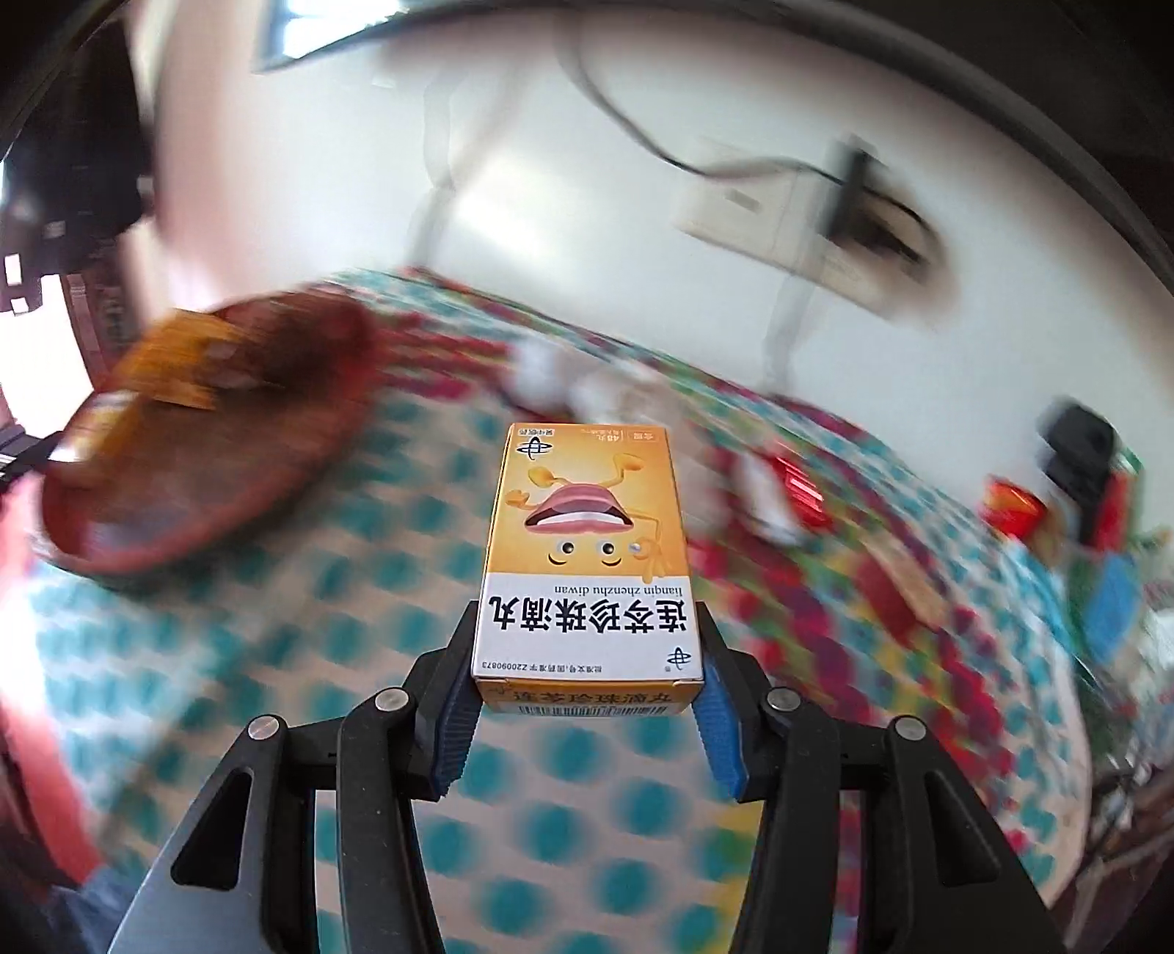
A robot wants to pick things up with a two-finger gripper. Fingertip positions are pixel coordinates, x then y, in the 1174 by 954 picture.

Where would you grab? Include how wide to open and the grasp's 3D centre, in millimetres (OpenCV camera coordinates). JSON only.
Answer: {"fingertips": [[849, 545], [915, 658]], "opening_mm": 85, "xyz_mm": [178, 61, 223]}

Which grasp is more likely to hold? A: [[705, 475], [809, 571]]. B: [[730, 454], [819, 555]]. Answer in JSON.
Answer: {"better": "B", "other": "slips"}

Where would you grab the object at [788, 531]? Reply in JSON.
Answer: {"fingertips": [[734, 453], [814, 556]]}

